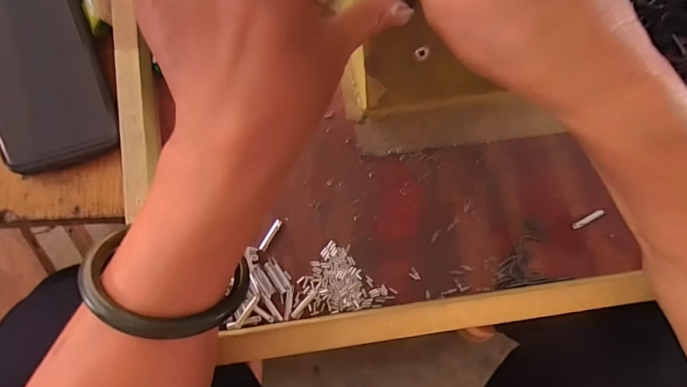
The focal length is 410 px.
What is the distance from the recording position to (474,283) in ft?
0.890

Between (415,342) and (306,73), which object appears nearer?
(306,73)

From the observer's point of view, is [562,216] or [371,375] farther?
[371,375]

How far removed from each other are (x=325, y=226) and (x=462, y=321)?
10.3 cm

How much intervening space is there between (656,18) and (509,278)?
0.701 feet

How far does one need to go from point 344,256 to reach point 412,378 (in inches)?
22.28

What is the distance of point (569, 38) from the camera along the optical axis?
0.487ft

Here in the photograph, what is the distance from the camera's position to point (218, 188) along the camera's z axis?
161 millimetres

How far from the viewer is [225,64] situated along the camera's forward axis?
0.527ft

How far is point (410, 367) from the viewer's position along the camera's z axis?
2.436 feet

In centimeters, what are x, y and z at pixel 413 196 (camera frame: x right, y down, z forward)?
(4.7, 0.2, 27.9)

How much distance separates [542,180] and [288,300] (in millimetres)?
189

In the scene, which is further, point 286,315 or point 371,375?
point 371,375

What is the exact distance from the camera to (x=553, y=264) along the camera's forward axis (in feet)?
0.906

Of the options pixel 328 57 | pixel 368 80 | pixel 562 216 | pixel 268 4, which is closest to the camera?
pixel 268 4

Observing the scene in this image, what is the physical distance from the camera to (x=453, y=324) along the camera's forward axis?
238 mm

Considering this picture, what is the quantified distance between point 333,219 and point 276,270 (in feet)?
0.164

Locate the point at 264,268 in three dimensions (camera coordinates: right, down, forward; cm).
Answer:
(-5.1, 4.9, 26.5)

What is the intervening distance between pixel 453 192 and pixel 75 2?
0.287 m

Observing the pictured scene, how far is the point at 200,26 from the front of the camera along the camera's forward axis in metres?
0.161

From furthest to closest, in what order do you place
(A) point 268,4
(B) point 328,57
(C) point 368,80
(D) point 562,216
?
(D) point 562,216 > (C) point 368,80 > (B) point 328,57 > (A) point 268,4

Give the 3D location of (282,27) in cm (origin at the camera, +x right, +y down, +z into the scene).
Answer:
(-2.4, -6.5, 16.1)

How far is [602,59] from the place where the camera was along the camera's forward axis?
0.492 ft
